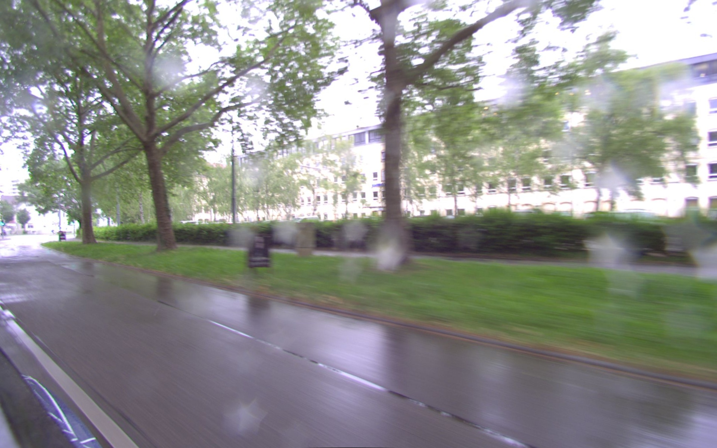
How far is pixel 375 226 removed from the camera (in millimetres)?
16659

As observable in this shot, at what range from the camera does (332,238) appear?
18.6m

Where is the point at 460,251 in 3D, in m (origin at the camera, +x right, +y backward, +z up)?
(4.13, -14.36, -1.09)

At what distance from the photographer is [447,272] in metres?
9.47

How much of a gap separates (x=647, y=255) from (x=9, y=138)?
42.1 metres

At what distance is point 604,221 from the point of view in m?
11.5

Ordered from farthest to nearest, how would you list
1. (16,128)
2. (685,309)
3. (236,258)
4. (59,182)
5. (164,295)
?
1. (59,182)
2. (16,128)
3. (164,295)
4. (236,258)
5. (685,309)

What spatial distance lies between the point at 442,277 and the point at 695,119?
25.5 metres

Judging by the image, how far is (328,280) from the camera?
9.38 meters

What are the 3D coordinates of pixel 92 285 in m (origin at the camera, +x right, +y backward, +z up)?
(-7.59, -10.84, -1.77)

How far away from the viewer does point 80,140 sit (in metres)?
29.5

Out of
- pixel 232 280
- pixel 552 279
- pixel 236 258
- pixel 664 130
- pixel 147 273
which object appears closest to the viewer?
pixel 552 279

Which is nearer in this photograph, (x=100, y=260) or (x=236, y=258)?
(x=236, y=258)

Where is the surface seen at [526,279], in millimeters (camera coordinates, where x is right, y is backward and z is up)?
(3794, -8151, -1207)

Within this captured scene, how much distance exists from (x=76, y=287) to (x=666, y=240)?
16661mm

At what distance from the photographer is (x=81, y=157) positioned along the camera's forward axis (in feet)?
96.8

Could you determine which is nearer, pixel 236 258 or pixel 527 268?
pixel 527 268

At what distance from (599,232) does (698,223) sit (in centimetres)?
223

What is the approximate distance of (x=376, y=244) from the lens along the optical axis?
1740cm

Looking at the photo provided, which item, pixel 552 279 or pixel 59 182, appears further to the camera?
pixel 59 182

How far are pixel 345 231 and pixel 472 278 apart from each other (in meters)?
9.89

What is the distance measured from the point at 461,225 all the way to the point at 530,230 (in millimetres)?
2396

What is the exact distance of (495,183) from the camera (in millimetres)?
41699
